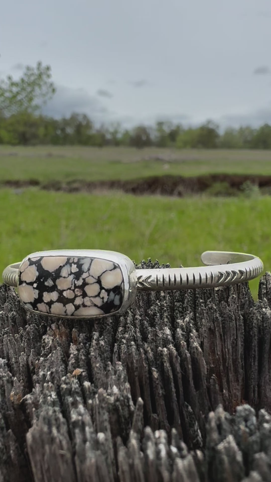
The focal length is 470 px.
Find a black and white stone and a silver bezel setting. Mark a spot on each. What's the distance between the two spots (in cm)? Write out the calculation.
Black and white stone: at (71, 286), depth ~ 10.4 cm
Silver bezel setting: at (98, 255), depth ~ 10.6 cm
Offset in the image plane ~ 0.9 cm
Depth offset = 10.6 - 10.4 = 0.2 cm
Total distance = sqrt(offset in the image plane**2 + depth offset**2) = sqrt(0.9**2 + 0.2**2) = 0.9 cm
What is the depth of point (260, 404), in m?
0.097
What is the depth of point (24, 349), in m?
0.098
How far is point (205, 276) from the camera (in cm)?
11.4
